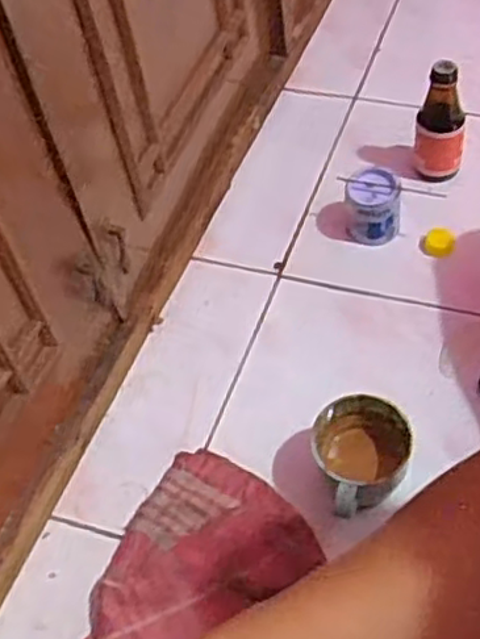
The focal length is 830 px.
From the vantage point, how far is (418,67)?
1.05 m

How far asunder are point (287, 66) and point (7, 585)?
0.72 meters

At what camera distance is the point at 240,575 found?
0.64m

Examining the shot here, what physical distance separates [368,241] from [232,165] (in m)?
0.19

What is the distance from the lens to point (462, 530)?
0.41 metres

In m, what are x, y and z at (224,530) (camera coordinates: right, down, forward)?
(-0.012, 0.168, 0.672)

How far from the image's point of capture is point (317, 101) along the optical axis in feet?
3.33

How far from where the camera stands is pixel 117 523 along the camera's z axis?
2.334ft

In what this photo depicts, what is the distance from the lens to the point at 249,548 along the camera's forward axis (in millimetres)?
653

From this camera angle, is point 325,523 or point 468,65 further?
point 468,65

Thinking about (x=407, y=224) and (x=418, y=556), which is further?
(x=407, y=224)

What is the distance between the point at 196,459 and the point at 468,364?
0.26 m

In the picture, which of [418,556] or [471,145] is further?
[471,145]

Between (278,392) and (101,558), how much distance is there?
210mm

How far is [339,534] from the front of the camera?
26.60 inches

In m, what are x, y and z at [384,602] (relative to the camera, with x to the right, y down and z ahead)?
(0.073, 0.143, 0.419)

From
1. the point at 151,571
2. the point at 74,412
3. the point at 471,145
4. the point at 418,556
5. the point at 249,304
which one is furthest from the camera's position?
the point at 471,145

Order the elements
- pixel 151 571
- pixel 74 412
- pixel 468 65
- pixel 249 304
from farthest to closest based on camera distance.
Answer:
pixel 468 65 → pixel 249 304 → pixel 74 412 → pixel 151 571

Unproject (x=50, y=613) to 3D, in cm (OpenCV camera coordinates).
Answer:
(-14.7, 22.9, 67.0)

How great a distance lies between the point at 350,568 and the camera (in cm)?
43.7

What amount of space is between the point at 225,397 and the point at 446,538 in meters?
0.38

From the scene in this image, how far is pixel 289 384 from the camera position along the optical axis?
2.536ft

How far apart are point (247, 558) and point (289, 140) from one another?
0.53 meters
